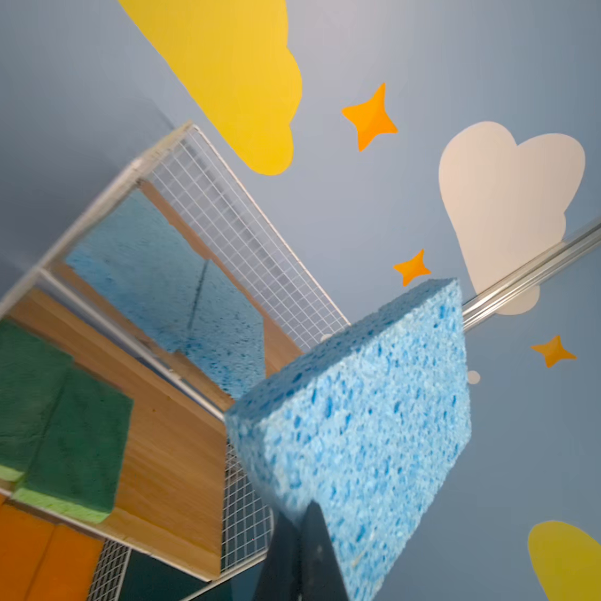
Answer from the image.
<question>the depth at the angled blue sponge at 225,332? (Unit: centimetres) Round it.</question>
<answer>around 27 cm</answer>
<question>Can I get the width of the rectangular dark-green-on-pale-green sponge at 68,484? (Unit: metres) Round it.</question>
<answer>around 0.07 m</answer>
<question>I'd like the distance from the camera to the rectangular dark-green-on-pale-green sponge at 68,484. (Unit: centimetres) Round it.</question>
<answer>around 28 cm</answer>
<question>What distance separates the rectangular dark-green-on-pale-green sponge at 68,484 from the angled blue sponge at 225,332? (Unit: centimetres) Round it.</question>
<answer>around 16 cm</answer>
